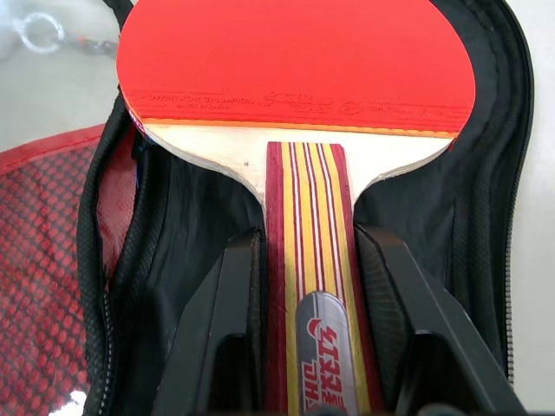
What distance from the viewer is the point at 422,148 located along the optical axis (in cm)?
11.7

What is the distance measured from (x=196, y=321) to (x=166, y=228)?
67mm

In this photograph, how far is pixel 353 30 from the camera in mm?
128

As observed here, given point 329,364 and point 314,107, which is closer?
point 329,364

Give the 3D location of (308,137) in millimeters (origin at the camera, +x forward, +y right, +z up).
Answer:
(113, 11, 23)

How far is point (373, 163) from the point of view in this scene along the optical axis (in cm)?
11.2

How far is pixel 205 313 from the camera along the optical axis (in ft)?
0.205

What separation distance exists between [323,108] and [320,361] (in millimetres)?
83

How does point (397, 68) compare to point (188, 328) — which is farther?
point (397, 68)

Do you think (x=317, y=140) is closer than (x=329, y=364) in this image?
No

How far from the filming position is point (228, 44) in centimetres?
12.1

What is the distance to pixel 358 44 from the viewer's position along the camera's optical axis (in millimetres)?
126

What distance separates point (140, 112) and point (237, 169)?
0.125ft

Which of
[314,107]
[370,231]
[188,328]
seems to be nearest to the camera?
[188,328]

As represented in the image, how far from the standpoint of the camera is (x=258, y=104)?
116 millimetres

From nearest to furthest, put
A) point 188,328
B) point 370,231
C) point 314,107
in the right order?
point 188,328 < point 370,231 < point 314,107

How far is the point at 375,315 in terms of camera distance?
73 mm

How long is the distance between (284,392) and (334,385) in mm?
10

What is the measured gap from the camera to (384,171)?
11.1cm

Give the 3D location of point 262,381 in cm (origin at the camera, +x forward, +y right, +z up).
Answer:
(7.0, -0.2, -3.6)

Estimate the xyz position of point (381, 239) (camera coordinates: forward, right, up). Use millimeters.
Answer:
(79, 25, -7)
